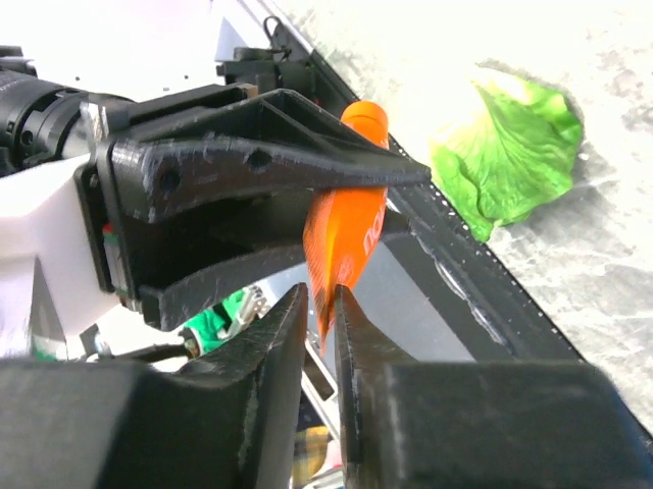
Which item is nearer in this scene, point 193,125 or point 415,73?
point 193,125

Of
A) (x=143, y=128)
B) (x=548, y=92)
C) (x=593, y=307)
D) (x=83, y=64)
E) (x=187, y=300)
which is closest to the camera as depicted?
(x=143, y=128)

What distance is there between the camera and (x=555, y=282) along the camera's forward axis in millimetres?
403

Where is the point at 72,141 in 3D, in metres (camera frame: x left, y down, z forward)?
(0.103, -0.040, 0.157)

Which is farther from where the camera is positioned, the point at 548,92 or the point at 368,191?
the point at 548,92

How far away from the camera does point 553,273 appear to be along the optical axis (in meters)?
0.401

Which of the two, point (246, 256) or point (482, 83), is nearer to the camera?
point (246, 256)

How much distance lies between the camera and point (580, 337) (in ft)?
1.312

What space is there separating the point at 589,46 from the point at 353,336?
1.191ft

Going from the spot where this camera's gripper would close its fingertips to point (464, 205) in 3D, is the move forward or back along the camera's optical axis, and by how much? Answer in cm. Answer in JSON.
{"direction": "forward", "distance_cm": 20.5}

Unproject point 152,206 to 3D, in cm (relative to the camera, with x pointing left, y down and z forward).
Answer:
(5.3, -1.1, 11.7)

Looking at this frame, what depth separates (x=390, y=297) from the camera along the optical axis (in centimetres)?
58.8

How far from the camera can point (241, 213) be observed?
187mm

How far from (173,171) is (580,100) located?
1.173 feet

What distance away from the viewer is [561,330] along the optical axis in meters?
0.411

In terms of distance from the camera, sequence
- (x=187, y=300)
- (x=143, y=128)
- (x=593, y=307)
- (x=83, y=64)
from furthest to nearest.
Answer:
1. (x=83, y=64)
2. (x=593, y=307)
3. (x=187, y=300)
4. (x=143, y=128)

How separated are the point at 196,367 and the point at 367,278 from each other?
54.5cm

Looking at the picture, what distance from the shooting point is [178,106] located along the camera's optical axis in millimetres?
146

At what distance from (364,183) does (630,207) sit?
0.296m

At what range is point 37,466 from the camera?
0.029 metres

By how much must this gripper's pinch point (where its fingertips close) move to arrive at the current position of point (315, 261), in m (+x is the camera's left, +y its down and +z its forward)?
(0.002, -0.011, 0.005)

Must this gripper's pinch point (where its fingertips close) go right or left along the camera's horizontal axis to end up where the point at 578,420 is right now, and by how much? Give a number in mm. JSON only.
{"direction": "right", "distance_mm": 24}

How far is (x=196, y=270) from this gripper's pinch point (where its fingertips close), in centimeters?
4.7

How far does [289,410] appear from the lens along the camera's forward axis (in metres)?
0.094

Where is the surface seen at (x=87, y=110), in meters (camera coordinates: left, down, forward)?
(0.073, -0.039, 0.117)

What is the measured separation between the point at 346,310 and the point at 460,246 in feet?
1.276

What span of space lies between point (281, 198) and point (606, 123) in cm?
29.8
